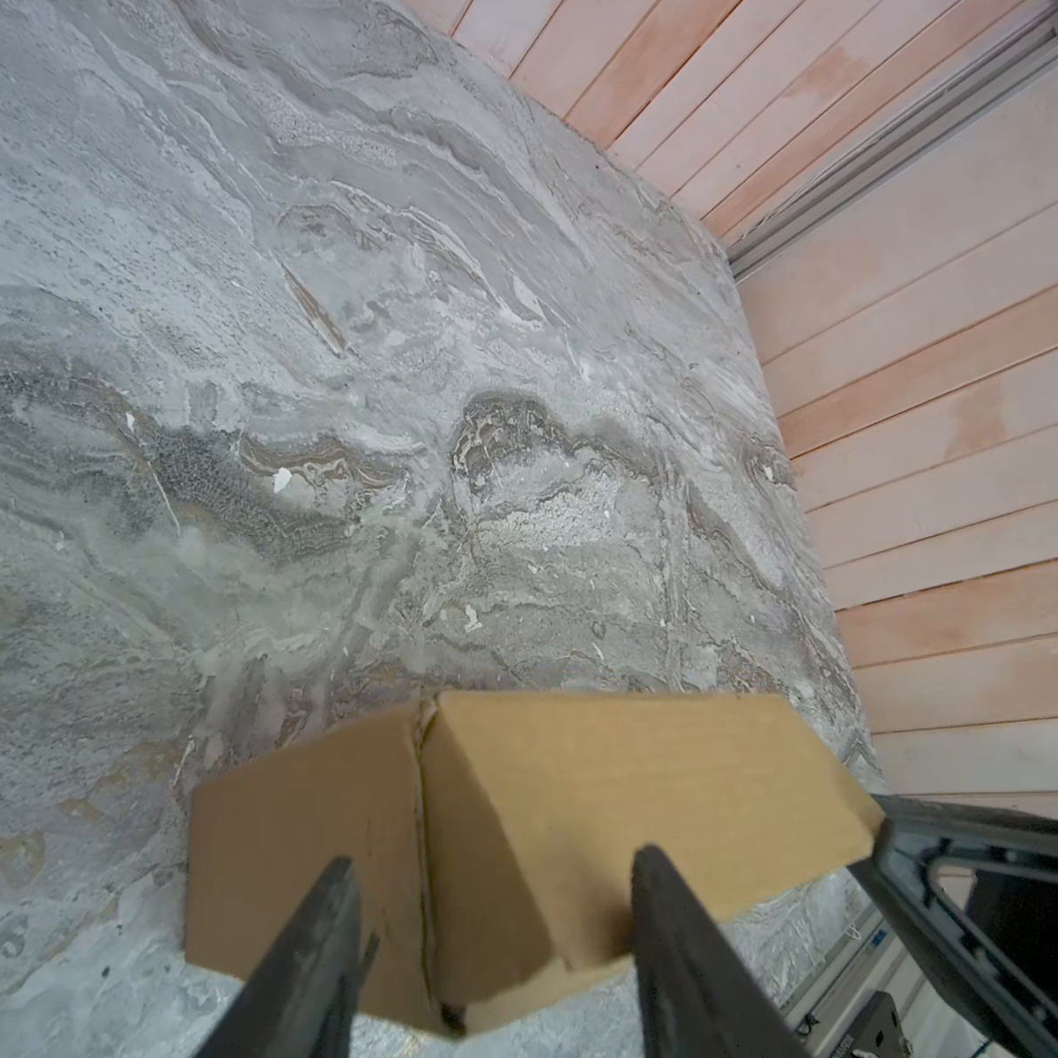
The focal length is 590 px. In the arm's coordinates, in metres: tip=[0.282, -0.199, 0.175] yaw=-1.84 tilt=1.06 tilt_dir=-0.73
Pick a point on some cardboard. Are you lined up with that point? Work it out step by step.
Cardboard: at (489, 802)
Going straight down, the gripper lands at: (468, 888)
Gap right in the picture ≈ 0.002 m
Gap up in the picture ≈ 0.012 m
Picture right, in the arm's axes = (cos(yaw), sin(yaw)) = (cos(-1.84), sin(-1.84)) = (-0.266, -0.964)
Picture up, in the arm's axes = (-sin(yaw), cos(yaw)) = (0.964, -0.266)
Move = gap right * picture right + gap up * picture up = 0.002 * (-0.266, -0.964) + 0.012 * (0.964, -0.266) = (0.011, -0.005) m
Goal = tip + move = (0.282, -0.199) + (0.011, -0.005) = (0.293, -0.204) m
Distance to move = sqrt(0.011^2 + (-0.005)^2) = 0.012 m
Lined up (within 0.02 m)? 0.012 < 0.02, so yes
